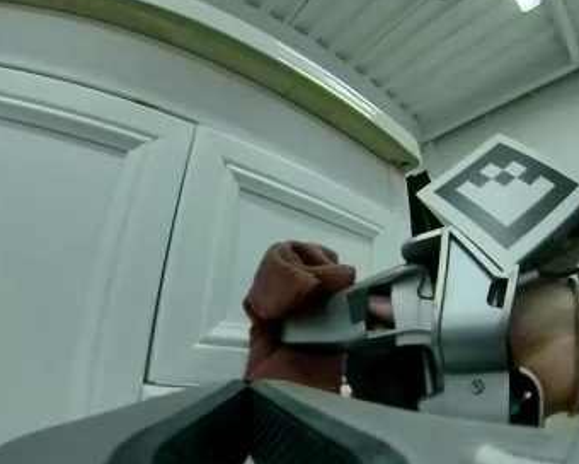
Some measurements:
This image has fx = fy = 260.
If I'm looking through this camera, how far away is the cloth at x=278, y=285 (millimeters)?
I'd estimate 147 millimeters.

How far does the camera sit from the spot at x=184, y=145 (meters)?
Close to 0.212 meters.

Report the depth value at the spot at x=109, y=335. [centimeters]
Its depth is about 14.2 centimeters.

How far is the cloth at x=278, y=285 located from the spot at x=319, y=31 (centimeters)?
Roughly 257.3 centimeters.

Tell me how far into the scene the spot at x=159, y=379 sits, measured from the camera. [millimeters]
Maybe 153 millimeters.

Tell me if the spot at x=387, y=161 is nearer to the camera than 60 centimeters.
Yep.

